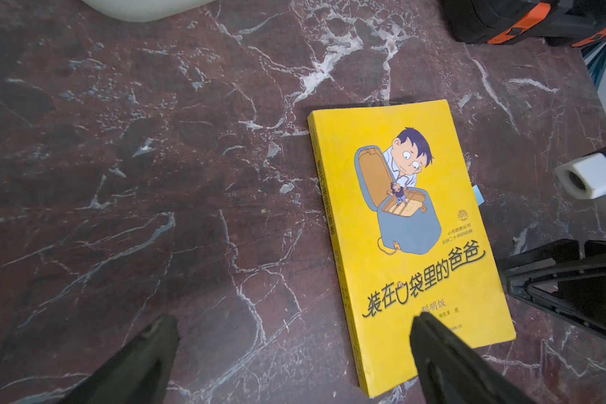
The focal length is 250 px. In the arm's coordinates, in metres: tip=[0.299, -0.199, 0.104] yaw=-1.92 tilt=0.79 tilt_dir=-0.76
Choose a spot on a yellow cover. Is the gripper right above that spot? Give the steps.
Yellow cover: at (412, 252)
Going straight down, the gripper lands at: (247, 289)
Error right in the picture: about 0.135 m
Error up in the picture: about 0.023 m
Picture right, in the arm's axes = (cos(yaw), sin(yaw)) = (cos(-1.92), sin(-1.92)) = (-0.342, -0.940)
Picture up, in the arm's axes = (-sin(yaw), cos(yaw)) = (0.940, -0.342)
Move = error right * picture right + error up * picture up = 0.135 * (-0.342, -0.940) + 0.023 * (0.940, -0.342) = (-0.025, -0.135) m
Goal = tip + move = (0.299, -0.199) + (-0.025, -0.135) = (0.274, -0.334) m
Distance to move = sqrt((-0.025)^2 + (-0.135)^2) = 0.137 m
Lined up (within 0.02 m)? 0.137 >= 0.02, so no
